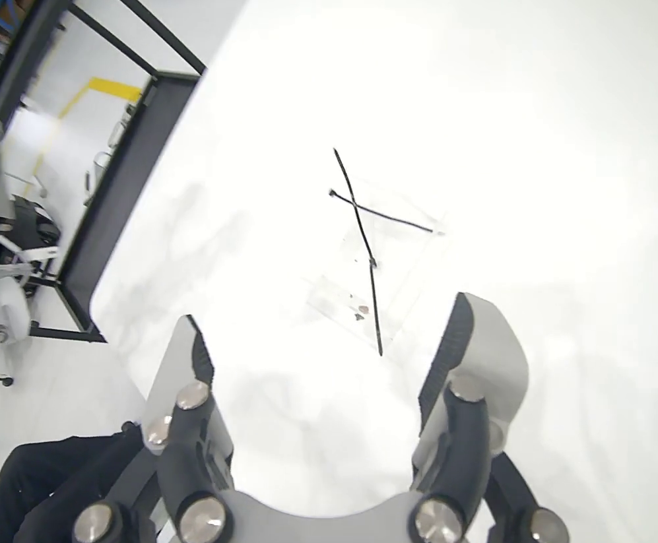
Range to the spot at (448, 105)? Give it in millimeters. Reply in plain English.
Depth: 292 mm.

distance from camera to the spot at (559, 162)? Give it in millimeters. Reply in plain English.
I'd estimate 234 mm.

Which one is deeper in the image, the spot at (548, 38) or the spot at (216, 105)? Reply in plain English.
The spot at (216, 105), I'd say.

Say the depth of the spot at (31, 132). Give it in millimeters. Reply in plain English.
About 2730 mm from the camera.

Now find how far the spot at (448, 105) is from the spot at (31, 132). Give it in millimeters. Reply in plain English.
approx 3834 mm

